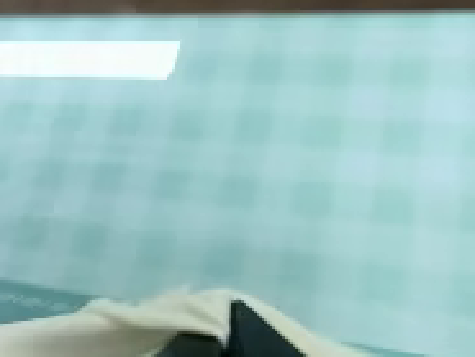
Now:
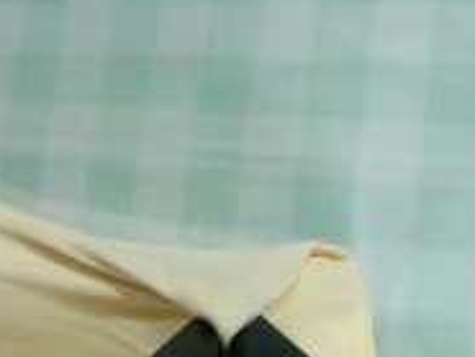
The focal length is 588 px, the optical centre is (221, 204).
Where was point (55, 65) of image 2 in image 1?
[208, 105]
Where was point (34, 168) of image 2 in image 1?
[185, 170]
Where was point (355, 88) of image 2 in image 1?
[426, 127]
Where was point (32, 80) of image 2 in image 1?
[190, 114]
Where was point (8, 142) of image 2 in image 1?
[168, 153]
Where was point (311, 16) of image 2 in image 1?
[396, 81]
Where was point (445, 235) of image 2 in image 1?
out of view
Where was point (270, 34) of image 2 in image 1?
[366, 91]
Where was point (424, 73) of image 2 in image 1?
out of view
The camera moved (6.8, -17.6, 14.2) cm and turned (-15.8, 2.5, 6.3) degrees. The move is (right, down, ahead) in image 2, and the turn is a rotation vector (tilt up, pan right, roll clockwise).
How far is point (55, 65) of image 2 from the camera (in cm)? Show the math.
Match in image 1: (208, 105)
Lens distortion: small
With the camera's turn undone = (208, 105) rotated by (15.8, -2.5, -6.3) degrees = (158, -71)
Parallax in y = -71 - 65 = -136 px
Pixels from centre = -71 - 204 = -275 px
Depth = (focal length * move down - pixels from centre * move ahead) / parallax = (588 * (-17.6) - (-275) * 14.2) / (-136) = (-10348.8 - (-3905)) / (-136) = -6443.8 / (-136) = 47.4 cm
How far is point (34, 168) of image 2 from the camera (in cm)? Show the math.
Match in image 1: (185, 170)
Lens distortion: small
With the camera's turn undone = (185, 170) rotated by (15.8, -2.5, -6.3) degrees = (143, 6)
Parallax in y = 6 - 168 = -162 px
Pixels from centre = 6 - 204 = -198 px
Depth = (focal length * move down - pixels from centre * move ahead) / parallax = (588 * (-17.6) - (-198) * 14.2) / (-162) = (-10348.8 - (-2811.6)) / (-162) = -7537.2 / (-162) = 46.5 cm
